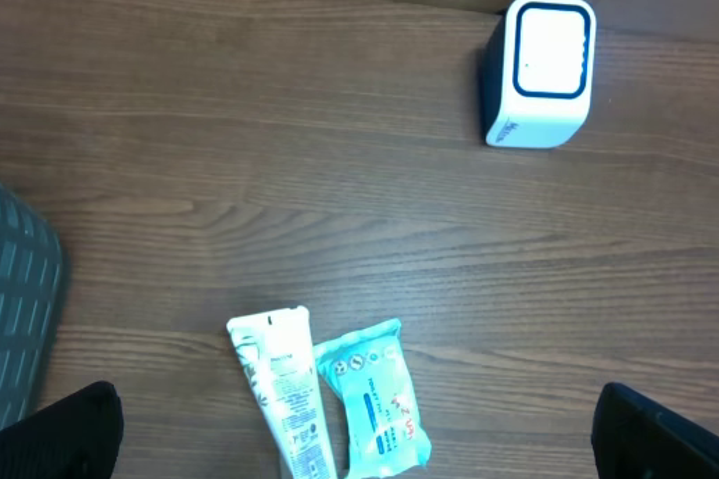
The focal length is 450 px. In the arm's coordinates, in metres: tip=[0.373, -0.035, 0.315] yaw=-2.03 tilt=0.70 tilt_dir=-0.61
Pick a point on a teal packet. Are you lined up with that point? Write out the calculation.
Teal packet: at (362, 365)
Going straight down, the gripper lands at: (305, 369)
Error right in the picture ≈ 0.050 m
Error up in the picture ≈ 0.003 m
Picture right, in the arm's axes = (cos(yaw), sin(yaw)) = (cos(-2.03), sin(-2.03)) = (-0.443, -0.896)
Picture up, in the arm's axes = (-sin(yaw), cos(yaw)) = (0.896, -0.443)
Move = error right × picture right + error up × picture up = 0.050 × (-0.443, -0.896) + 0.003 × (0.896, -0.443) = (-0.019, -0.046) m
Goal = tip + move = (0.373, -0.035) + (-0.019, -0.046) = (0.354, -0.081) m
Distance to move = √((-0.019)² + (-0.046)²) = 0.050 m
Lined up (within 0.02 m)? 0.050 ≥ 0.02, so no
